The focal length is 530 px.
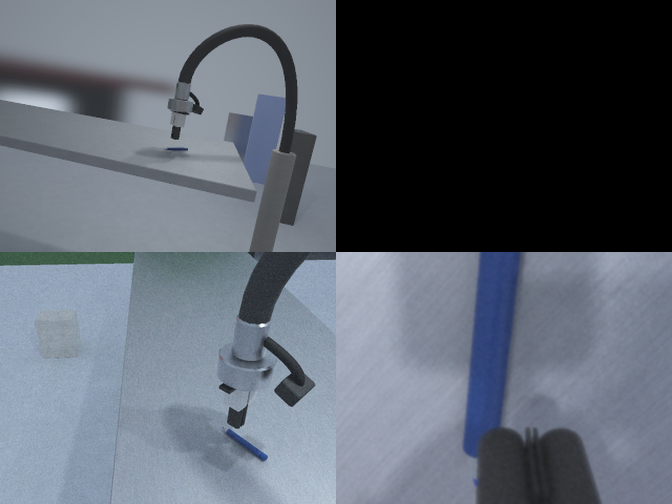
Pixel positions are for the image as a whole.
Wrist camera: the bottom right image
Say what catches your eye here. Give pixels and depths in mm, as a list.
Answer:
- pen (495, 293): 129 mm

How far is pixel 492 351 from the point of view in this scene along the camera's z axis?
13.6 cm

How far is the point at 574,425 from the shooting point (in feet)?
0.519

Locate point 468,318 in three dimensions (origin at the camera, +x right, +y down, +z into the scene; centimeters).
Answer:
(-1.0, -1.6, 14.2)

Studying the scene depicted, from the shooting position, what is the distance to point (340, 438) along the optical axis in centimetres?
15.7

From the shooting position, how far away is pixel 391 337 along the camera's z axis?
0.472 feet

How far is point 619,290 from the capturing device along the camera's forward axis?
5.52 inches

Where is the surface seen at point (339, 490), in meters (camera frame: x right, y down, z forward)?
(-0.052, 0.035, 0.166)

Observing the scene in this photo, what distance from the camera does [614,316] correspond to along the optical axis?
0.471 ft

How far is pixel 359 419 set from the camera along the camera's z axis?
15.5cm

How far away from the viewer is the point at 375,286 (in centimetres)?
13.7
